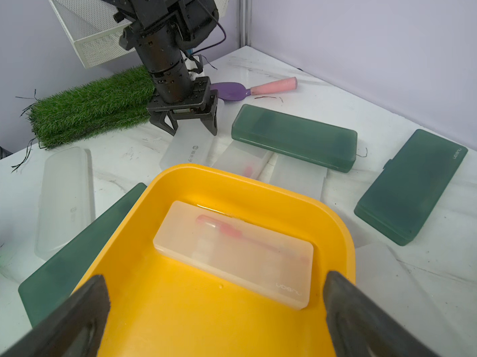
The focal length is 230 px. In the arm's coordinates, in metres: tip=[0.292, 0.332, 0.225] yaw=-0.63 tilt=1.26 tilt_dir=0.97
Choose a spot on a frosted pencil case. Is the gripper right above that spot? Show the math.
Frosted pencil case: pixel (233, 254)
Where the gripper would land: (228, 354)
Gap right in the image ≈ 0.011 m
Gap up in the image ≈ 0.086 m
Image right, in the arm's axes = (cos(yaw), sin(yaw)) = (cos(-0.63), sin(-0.63)) = (0.808, -0.589)
Image up, in the arm's axes = (-sin(yaw), cos(yaw)) = (0.589, 0.808)
Move = gap right × image right + gap up × image up = 0.011 × (0.808, -0.589) + 0.086 × (0.589, 0.808) = (0.060, 0.063) m
Target = tip + move = (0.292, 0.332) + (0.060, 0.063) = (0.352, 0.395) m
Distance to move = √(0.060² + 0.063²) = 0.087 m
Lined up (within 0.02 m)? 0.087 ≥ 0.02, so no
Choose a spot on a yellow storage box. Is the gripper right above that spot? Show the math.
Yellow storage box: pixel (225, 177)
Where the gripper would land: (228, 354)
Gap right in the image ≈ 0.005 m
Gap up in the image ≈ 0.165 m
Image right, in the arm's axes = (cos(yaw), sin(yaw)) = (cos(-0.63), sin(-0.63)) = (0.808, -0.589)
Image up, in the arm's axes = (-sin(yaw), cos(yaw)) = (0.589, 0.808)
Move = gap right × image right + gap up × image up = 0.005 × (0.808, -0.589) + 0.165 × (0.589, 0.808) = (0.101, 0.130) m
Target = tip + move = (0.292, 0.332) + (0.101, 0.130) = (0.393, 0.462) m
Distance to move = √(0.101² + 0.130²) = 0.165 m
Lined up (within 0.02 m)? 0.165 ≥ 0.02, so no
